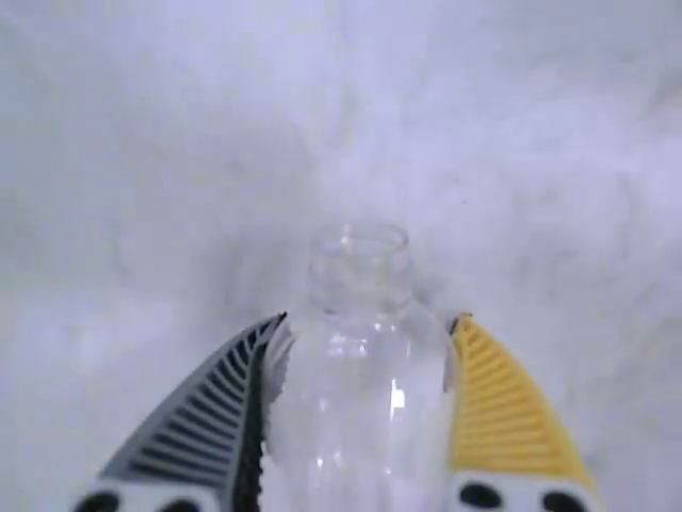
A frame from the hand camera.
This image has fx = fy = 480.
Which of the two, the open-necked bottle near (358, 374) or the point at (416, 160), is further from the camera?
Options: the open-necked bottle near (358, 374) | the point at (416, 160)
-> the point at (416, 160)
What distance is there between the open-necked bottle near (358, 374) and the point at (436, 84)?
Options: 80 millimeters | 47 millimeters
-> 80 millimeters
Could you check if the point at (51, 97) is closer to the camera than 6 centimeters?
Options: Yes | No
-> No
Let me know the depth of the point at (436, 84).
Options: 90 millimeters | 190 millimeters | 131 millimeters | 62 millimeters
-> 131 millimeters
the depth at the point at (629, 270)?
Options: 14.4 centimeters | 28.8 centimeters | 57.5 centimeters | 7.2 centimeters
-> 14.4 centimeters
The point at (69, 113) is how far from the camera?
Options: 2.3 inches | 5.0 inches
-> 5.0 inches
